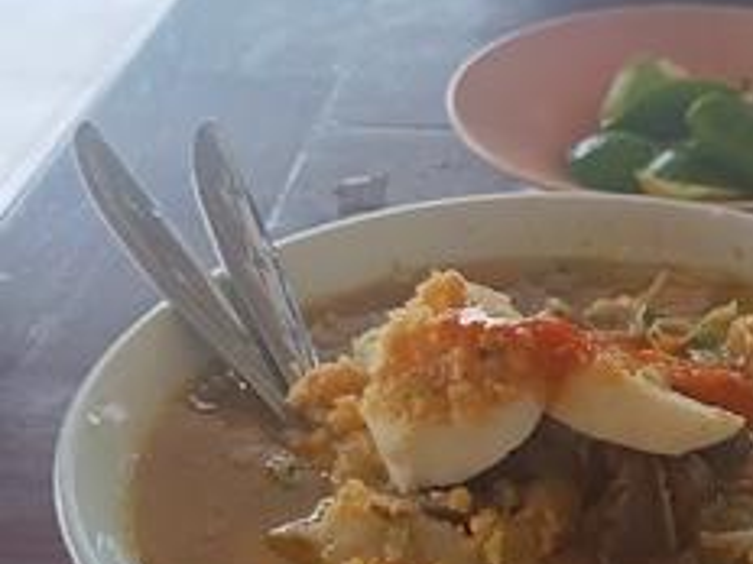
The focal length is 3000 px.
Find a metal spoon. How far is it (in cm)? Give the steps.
Pixel: (173, 267)
Opposite edges: (76, 134), (287, 416)
Size in the image = sqrt((287 - 76)^2 + (416 - 134)^2) = 352 px
Real size: about 7.4 cm
Distance = focal length * real size / size in the image = 3000 * 7.4 / 352 = 63.1 cm
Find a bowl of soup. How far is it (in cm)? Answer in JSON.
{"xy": [563, 507], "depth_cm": 57.2}
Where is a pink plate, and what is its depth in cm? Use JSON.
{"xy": [696, 37], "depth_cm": 86.1}
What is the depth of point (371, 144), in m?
0.813
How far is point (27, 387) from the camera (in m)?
0.694
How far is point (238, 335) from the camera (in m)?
0.627
